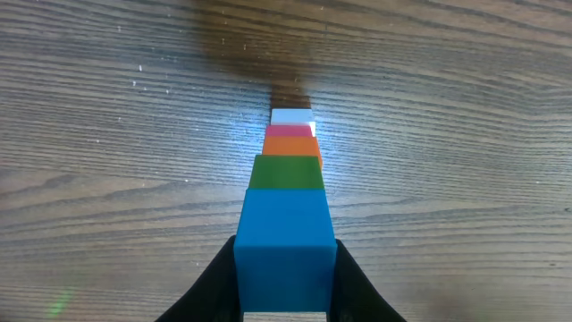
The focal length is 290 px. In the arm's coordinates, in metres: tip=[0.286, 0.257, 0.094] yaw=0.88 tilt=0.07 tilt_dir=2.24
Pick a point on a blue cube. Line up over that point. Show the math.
Blue cube: pixel (285, 241)
Spot straight below the gripper: (285, 253)
Offset right in the image ≈ -0.001 m
Offset up in the image ≈ 0.020 m
Image right, in the arm's axes = (cos(yaw), sin(yaw)) = (cos(0.88), sin(0.88)) = (0.637, 0.771)
Image up, in the arm's axes = (-sin(yaw), cos(yaw)) = (-0.771, 0.637)
Move = offset right · image right + offset up · image up = -0.001 · (0.637, 0.771) + 0.020 · (-0.771, 0.637) = (-0.016, 0.012) m
Target = tip + move = (0.286, 0.257) + (-0.016, 0.012) = (0.270, 0.269) m
Length of the move = √((-0.016)² + 0.012²) = 0.02000 m
Lined up before moving (within 0.02 m)? 0.02000 ≥ 0.02, so no
